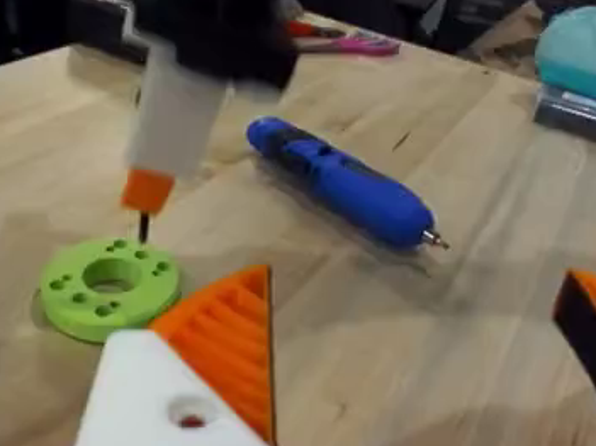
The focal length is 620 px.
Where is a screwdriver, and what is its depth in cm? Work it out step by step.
Pixel: (376, 204)
Edges: (334, 209), (364, 164)
Apparent size = √((364 - 334)² + (209 - 164)²) = 54 px
Real size ≈ 4.5 cm
Distance = focal length × real size / apparent size = 620 × 4.5 / 54 = 51.7 cm
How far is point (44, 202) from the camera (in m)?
0.491
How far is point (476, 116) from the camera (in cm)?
75.3
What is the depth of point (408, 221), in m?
0.476
